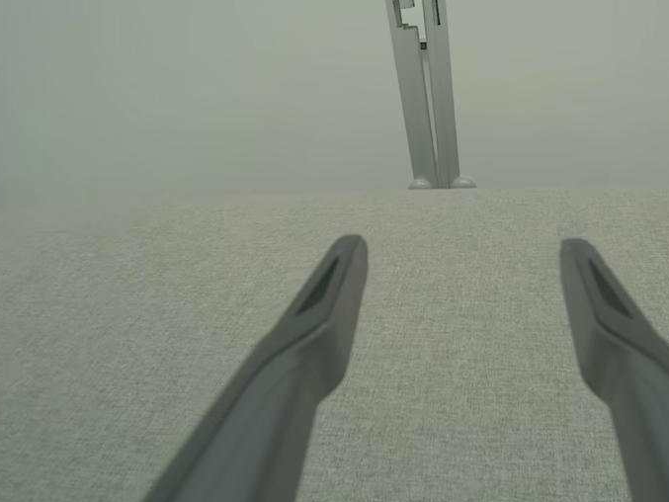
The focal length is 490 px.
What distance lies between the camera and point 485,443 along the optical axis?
21.4 centimetres

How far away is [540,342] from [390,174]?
0.555 metres

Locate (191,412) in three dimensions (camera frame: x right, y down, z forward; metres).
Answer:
(-0.070, 0.081, 0.274)

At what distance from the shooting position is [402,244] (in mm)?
362

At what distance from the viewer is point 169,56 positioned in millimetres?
792

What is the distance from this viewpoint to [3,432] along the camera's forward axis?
11.71 inches

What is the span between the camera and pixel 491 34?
604mm

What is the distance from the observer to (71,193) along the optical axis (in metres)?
1.028

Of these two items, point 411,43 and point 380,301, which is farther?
point 411,43

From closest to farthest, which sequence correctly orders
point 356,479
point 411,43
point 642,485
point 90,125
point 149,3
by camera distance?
point 642,485 < point 356,479 < point 411,43 < point 149,3 < point 90,125

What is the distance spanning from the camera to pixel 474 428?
0.725 feet

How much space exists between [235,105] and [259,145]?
0.072 meters

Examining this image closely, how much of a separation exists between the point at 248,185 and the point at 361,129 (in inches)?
9.31

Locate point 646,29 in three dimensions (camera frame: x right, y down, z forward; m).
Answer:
(0.390, -0.281, 0.531)

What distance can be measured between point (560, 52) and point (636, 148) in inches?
7.07

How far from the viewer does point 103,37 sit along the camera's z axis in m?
0.813

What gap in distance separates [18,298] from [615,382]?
43.4 cm

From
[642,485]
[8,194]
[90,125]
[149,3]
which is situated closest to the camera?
[642,485]

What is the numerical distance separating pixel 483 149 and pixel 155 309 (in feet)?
1.686

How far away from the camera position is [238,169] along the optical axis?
0.869 metres

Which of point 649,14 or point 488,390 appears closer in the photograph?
point 488,390

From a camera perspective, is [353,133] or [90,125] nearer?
[353,133]

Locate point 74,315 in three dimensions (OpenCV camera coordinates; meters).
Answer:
(-0.171, 0.042, 0.375)
